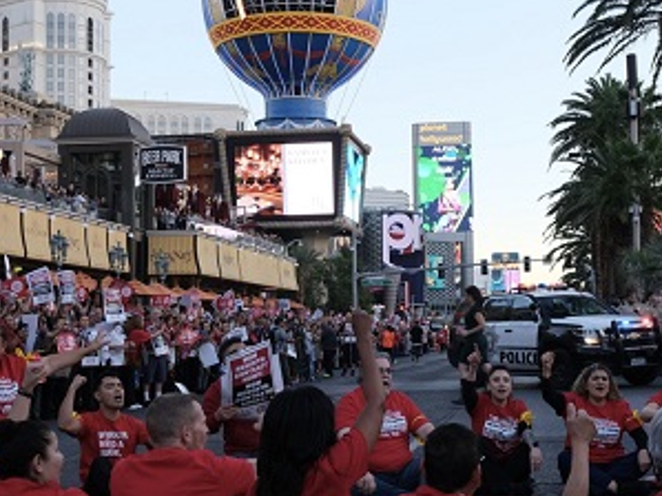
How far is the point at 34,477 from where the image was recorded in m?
5.29

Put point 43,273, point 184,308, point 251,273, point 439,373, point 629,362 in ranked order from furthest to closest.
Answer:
point 251,273
point 439,373
point 184,308
point 629,362
point 43,273

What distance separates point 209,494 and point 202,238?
5365 cm

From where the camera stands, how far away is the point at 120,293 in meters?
22.3

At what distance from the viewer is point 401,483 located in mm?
9619

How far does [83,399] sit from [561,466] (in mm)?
9501

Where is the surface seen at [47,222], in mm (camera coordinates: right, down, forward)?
(-10002, -891, 45071)

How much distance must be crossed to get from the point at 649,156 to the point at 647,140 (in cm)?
157

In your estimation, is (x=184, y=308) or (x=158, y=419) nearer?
(x=158, y=419)

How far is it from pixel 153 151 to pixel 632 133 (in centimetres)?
2047

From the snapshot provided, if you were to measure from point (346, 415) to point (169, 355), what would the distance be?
14640mm

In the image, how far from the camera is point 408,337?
2293 inches

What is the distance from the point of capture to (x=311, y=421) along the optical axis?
16.5ft

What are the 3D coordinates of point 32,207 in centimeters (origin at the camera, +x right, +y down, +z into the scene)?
(-1041, -142, 4450)

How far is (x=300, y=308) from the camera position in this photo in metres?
45.4

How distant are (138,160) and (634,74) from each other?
22259 mm

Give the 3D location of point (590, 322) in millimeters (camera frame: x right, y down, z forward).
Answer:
(4571, 1309, 22009)

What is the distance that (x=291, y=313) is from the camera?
1426 inches

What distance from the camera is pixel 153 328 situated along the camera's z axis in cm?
2279

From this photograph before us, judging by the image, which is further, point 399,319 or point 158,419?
point 399,319

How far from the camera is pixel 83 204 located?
4856cm

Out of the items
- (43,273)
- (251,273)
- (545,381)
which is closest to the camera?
(545,381)

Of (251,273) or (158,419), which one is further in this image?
(251,273)
